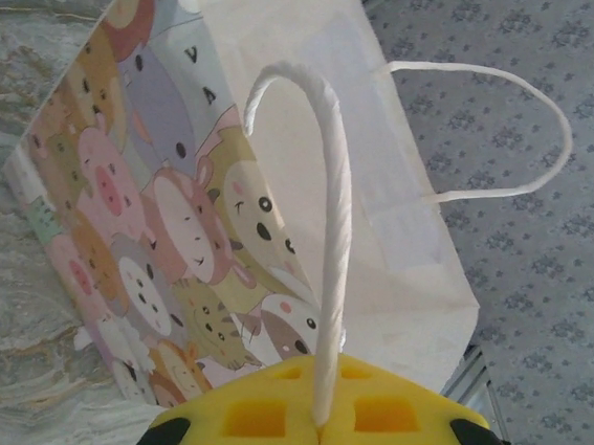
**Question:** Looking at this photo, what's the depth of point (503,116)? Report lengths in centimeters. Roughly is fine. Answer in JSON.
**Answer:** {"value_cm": 69}

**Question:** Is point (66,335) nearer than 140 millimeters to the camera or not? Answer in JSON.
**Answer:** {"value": false}

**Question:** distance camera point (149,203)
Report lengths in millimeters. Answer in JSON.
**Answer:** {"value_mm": 192}

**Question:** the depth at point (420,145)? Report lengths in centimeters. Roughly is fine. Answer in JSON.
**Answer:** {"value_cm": 80}

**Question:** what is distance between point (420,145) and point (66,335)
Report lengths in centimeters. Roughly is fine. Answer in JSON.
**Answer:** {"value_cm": 68}

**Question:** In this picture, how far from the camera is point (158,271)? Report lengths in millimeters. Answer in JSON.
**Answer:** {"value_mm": 213}

